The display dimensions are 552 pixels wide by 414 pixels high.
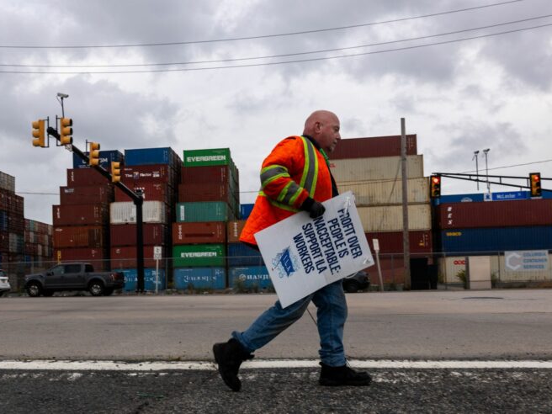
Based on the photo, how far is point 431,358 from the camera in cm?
406

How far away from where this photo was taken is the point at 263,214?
10.6 ft

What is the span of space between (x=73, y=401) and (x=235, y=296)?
14632 mm

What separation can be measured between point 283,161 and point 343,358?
1.27 meters

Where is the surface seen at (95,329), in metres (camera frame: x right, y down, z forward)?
(-2.37, 1.61, 6.64)

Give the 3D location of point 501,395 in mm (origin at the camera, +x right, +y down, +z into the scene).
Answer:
(1259, 1048, 2820)

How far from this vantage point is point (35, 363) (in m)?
4.00

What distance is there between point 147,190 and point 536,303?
26.5 meters

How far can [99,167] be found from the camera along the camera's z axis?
20.1 metres

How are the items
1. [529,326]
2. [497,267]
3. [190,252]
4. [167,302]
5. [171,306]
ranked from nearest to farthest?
[529,326] < [171,306] < [167,302] < [497,267] < [190,252]

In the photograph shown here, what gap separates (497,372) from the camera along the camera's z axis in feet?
11.0

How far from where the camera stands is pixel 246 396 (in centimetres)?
288

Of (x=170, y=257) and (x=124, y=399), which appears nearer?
(x=124, y=399)

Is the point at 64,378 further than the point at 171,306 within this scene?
No

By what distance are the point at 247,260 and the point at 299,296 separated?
24400mm

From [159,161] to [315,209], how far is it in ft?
108

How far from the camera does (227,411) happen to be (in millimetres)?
2609

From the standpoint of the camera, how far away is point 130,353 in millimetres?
4516

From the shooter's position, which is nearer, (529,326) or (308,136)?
(308,136)

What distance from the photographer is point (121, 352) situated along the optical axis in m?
4.62

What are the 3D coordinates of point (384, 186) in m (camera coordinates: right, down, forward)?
(6.88, -1.31, 32.19)

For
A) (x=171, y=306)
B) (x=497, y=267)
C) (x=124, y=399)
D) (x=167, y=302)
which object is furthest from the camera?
(x=497, y=267)

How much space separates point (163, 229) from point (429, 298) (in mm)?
22223
